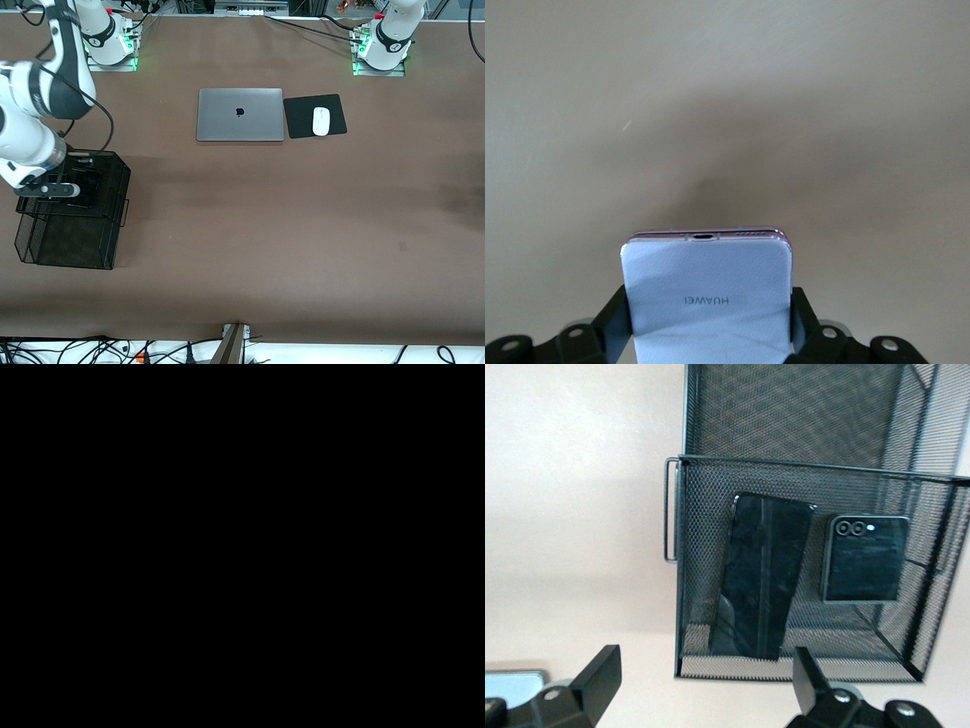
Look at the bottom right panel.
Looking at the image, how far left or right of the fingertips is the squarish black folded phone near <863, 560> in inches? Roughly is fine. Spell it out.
right: five inches

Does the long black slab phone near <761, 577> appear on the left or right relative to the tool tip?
right

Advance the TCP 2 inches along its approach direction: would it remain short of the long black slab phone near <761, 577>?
yes

